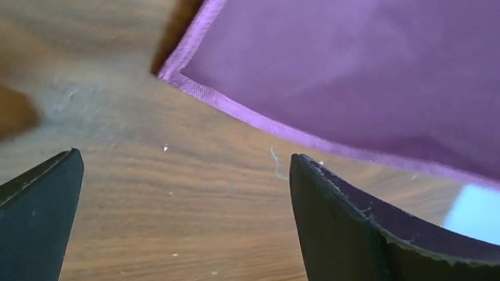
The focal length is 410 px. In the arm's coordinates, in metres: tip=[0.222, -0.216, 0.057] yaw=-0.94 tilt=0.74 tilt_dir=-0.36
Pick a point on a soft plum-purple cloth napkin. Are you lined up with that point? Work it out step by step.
Soft plum-purple cloth napkin: at (374, 39)
Going straight down, the gripper lands at: (120, 111)
Offset right in the picture: about 0.182 m
Offset up in the picture: about 0.001 m
Picture right, in the arm's axes = (cos(yaw), sin(yaw)) = (cos(-0.94), sin(-0.94)) = (0.590, -0.808)
Picture up, in the arm's axes = (-sin(yaw), cos(yaw)) = (0.808, 0.590)
Move = offset right * picture right + offset up * picture up = 0.182 * (0.590, -0.808) + 0.001 * (0.808, 0.590) = (0.108, -0.146) m
Goal = tip + move = (0.222, -0.216) + (0.108, -0.146) = (0.330, -0.362) m
Length of the move = sqrt(0.108^2 + (-0.146)^2) = 0.182 m
Lined up (within 0.02 m)? 0.182 >= 0.02, so no
